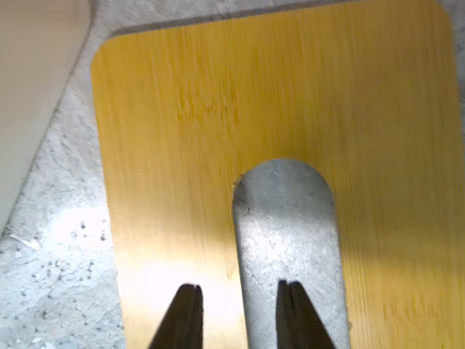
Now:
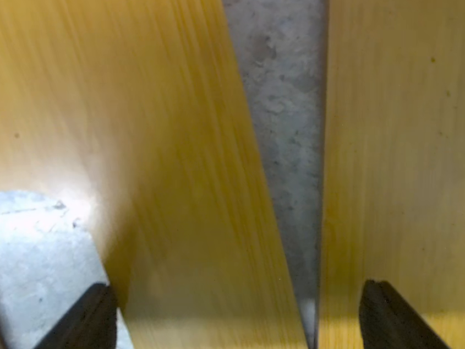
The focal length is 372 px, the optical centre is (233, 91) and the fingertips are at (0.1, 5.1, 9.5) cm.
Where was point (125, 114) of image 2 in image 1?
[377, 120]
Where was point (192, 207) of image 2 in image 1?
[410, 191]
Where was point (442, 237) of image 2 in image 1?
out of view
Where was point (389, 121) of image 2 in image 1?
out of view
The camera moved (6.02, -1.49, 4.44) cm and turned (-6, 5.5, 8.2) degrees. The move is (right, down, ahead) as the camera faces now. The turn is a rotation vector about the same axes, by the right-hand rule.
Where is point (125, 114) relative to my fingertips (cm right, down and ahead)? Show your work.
Match in image 1: (377, 120)
Lens distortion: small
With the camera's turn undone = (377, 120) rotated by (6, -5.5, -8.2) degrees = (337, 63)
Shift in x = 337 − 125 = 212 px
Pixels from centre = 337 − 233 = 104 px
Depth = (focal length × move right − pixels from centre × move ahead) ÷ shift = (372 × 6.02 − 104 × 4.44) ÷ 212 = (2239.44 − 461.76) ÷ 212 = 1777.68 ÷ 212 = 8.4 cm
Right of the camera = (x − centre x) × depth ÷ focal length = (125 − 233) × 8.4 ÷ 372 = -2.4 cm
Down from the camera = (y − centre y) × depth ÷ focal length = (114 − 91) × 8.4 ÷ 372 = 0.5 cm
From the fingertips = (right, down, depth) − fingertips = (-2.4, 0.5, 8.4) − (0.1, 5.1, 9.5) = (-2.5, -4.6, -1.1) cm
If I closed now, would that point be between the fingertips? no
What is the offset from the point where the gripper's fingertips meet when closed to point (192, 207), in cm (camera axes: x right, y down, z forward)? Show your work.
Match in image 1: (410, 191)
Lens distortion: small
With the camera's turn undone = (410, 191) rotated by (6, -5.5, -8.2) degrees = (374, 125)
Shift in x = 374 − 192 = 182 px
Pixels from centre = 374 − 233 = 141 px
Depth = (focal length × move right − pixels from centre × move ahead) ÷ shift = (372 × 6.02 − 141 × 4.44) ÷ 182 = (2239.44 − 626.04) ÷ 182 = 1613.4 ÷ 182 = 8.9 cm
Right of the camera ≈ -1.0 cm
Down from the camera ≈ 2.6 cm
From the fingertips = (right, down, depth) − fingertips = (-1.0, 2.6, 8.9) − (0.1, 5.1, 9.5) = (-1.1, -2.5, -0.6) cm
If I closed now, would that point be between the fingertips? no
